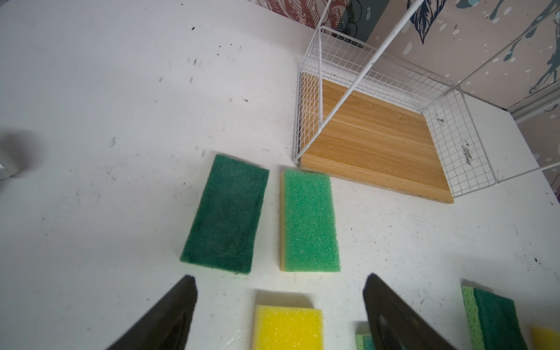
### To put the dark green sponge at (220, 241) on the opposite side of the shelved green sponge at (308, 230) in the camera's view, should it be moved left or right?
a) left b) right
b)

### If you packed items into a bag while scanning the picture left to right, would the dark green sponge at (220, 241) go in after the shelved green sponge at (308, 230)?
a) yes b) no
b)

